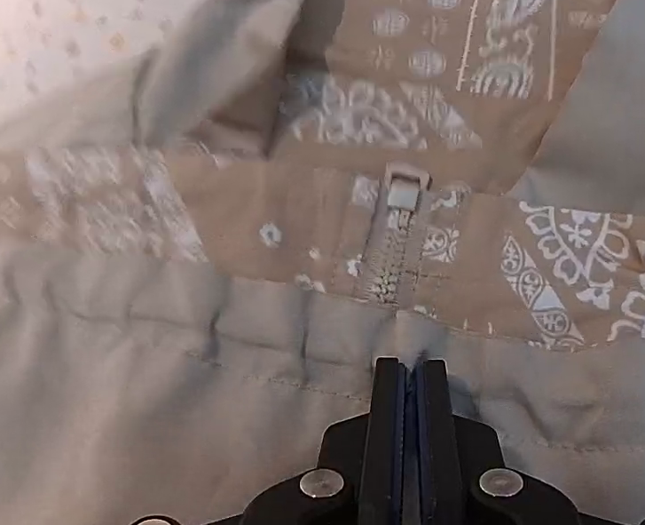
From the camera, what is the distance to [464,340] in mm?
129

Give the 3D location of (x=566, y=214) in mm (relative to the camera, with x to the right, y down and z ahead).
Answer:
(63, -12, 135)

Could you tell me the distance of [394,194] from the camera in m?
0.15

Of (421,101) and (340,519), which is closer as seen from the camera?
(340,519)

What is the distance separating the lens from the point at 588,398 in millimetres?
113

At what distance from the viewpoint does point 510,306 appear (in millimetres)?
130

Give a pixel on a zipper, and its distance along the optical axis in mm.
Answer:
[397, 242], 143 mm

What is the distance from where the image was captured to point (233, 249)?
154mm

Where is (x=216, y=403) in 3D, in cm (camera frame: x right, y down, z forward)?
(-2.7, 3.5, 13.6)

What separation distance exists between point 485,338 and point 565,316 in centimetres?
2.0

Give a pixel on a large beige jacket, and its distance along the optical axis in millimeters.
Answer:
[621,449], 106 millimeters

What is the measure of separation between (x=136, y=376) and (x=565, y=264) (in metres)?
0.12

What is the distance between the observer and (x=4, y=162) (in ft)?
0.63

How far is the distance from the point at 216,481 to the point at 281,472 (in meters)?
0.02

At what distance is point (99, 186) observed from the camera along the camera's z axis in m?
0.17

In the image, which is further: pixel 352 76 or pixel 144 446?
pixel 352 76

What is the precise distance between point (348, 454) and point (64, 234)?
12.8cm

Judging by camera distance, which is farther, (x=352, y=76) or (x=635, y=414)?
(x=352, y=76)

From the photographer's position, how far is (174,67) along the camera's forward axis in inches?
7.03
